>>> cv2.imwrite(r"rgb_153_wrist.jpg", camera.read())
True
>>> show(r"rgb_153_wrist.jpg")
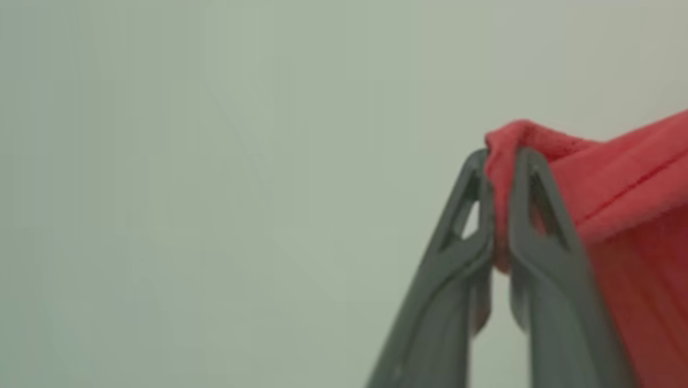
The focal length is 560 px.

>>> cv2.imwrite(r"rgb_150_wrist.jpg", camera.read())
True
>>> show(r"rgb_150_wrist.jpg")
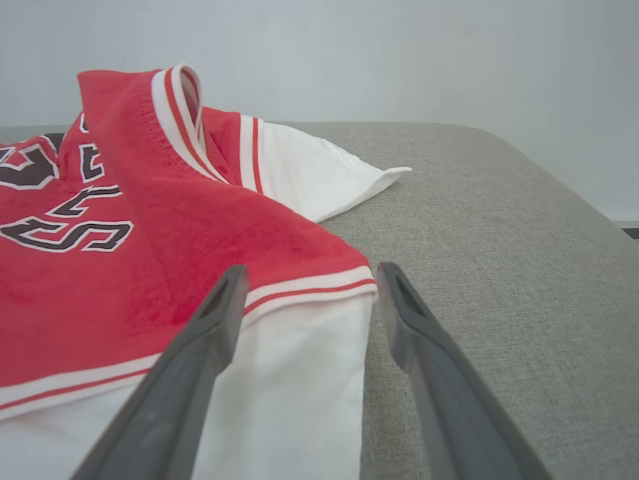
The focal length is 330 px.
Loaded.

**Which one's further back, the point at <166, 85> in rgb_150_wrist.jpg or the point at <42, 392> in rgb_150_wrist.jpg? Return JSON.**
{"estimate": "point at <166, 85> in rgb_150_wrist.jpg"}

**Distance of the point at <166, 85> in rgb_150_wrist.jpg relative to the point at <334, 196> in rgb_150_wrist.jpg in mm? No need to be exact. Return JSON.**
{"estimate_mm": 118}

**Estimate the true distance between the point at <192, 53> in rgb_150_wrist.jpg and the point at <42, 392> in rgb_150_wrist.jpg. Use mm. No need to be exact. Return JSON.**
{"estimate_mm": 511}

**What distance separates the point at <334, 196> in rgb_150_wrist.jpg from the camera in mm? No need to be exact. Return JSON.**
{"estimate_mm": 234}

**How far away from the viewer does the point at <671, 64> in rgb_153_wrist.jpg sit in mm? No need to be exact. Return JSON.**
{"estimate_mm": 351}

